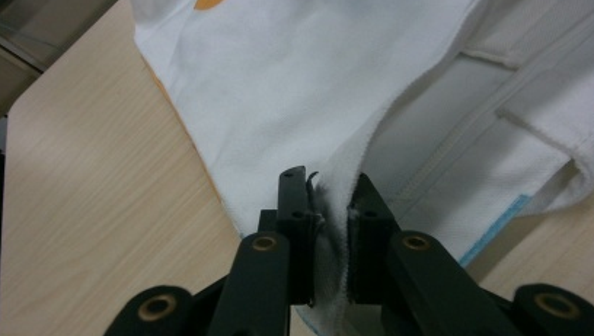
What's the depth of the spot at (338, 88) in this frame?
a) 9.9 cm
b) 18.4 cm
b
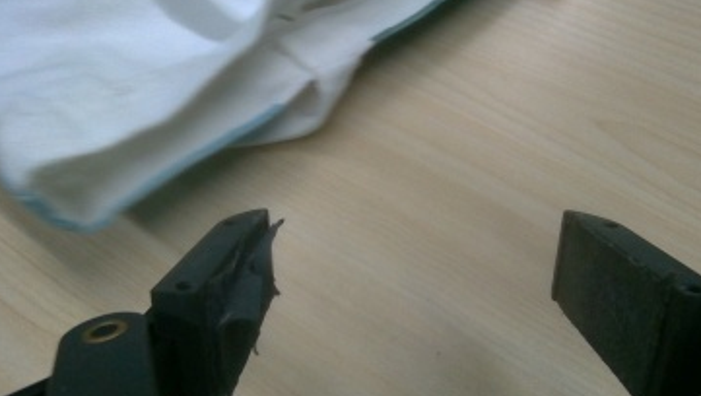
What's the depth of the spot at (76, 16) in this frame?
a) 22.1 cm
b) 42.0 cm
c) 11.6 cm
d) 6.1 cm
a
